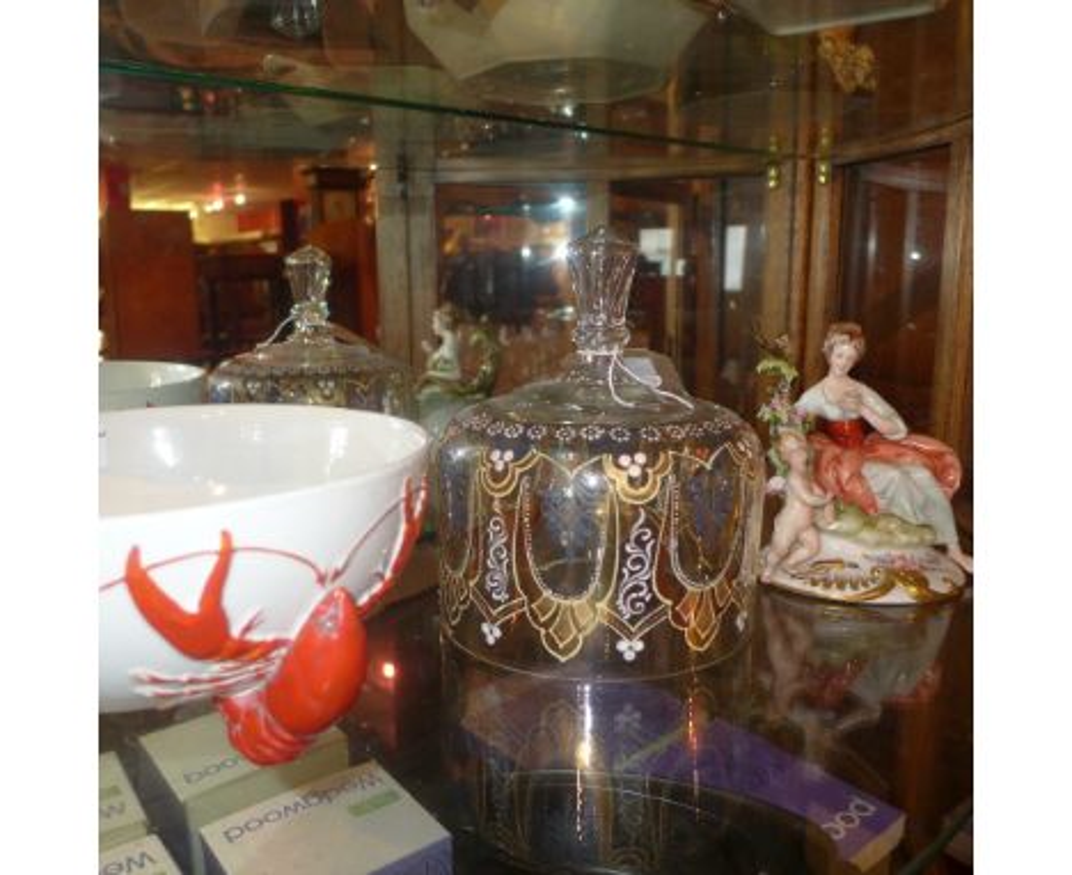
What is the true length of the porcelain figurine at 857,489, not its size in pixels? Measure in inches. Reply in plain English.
Estimated 7 inches.
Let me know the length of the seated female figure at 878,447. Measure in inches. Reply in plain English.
Somewhere around 6 inches.
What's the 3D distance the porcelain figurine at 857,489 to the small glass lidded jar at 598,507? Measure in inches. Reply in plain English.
They're about 7 inches apart.
